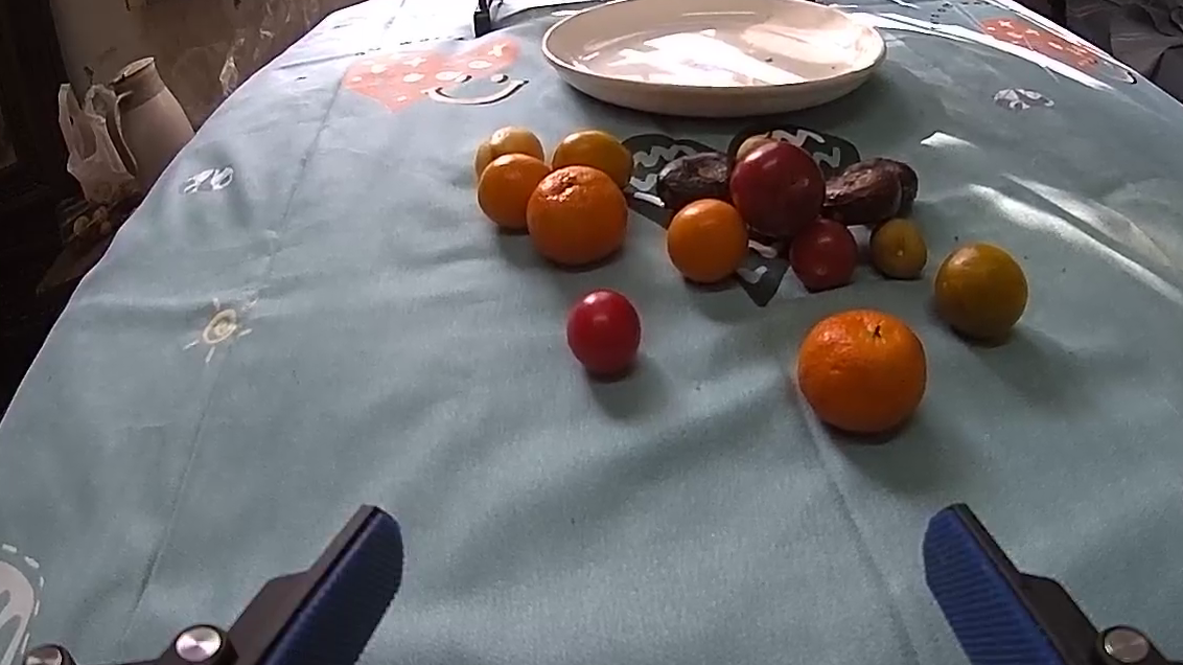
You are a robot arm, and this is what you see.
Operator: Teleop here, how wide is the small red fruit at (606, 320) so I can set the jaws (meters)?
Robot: 0.027 meters wide.
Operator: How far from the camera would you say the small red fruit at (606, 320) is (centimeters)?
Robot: Roughly 23.1 centimeters.
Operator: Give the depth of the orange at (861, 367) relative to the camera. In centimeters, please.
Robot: About 19.8 centimeters.
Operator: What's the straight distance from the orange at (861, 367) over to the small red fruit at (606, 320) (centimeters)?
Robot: Approximately 9.1 centimeters.
